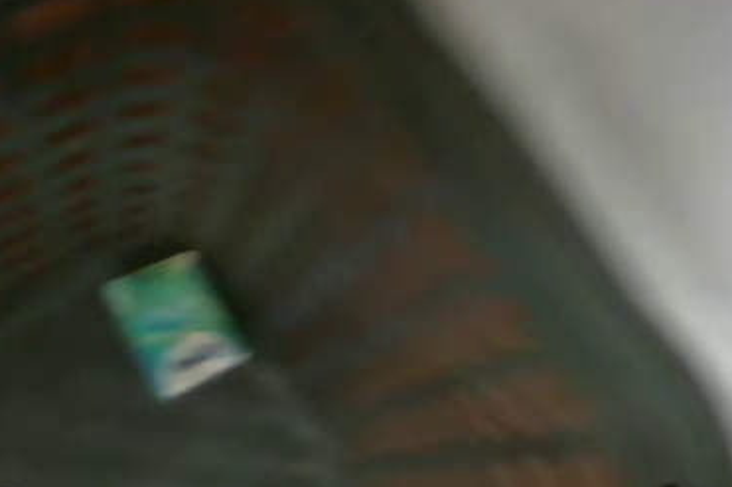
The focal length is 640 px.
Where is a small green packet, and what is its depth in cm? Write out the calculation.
Pixel: (176, 324)
Edges: (146, 266), (206, 380)
Size in the image = sqrt((206 - 146)^2 + (380 - 266)^2) = 129 px
Real size: about 7.8 cm
Depth = focal length * real size / size in the image = 640 * 7.8 / 129 = 38.7 cm
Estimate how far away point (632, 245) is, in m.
0.465
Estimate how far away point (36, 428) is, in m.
0.359
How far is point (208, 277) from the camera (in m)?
0.396
